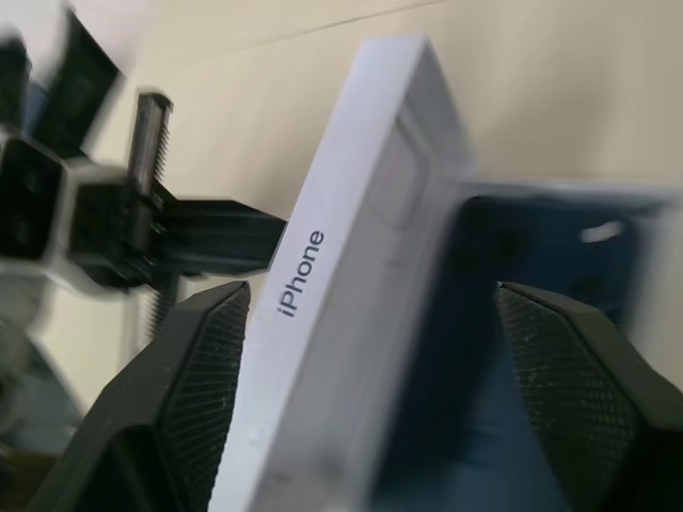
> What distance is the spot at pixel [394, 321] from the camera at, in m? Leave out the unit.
0.187
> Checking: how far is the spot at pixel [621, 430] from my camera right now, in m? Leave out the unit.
0.061
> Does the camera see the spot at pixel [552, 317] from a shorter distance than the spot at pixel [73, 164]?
yes
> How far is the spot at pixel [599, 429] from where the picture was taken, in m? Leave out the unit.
0.066
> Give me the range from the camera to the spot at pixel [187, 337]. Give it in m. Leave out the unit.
0.068
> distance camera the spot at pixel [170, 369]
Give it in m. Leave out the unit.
0.062
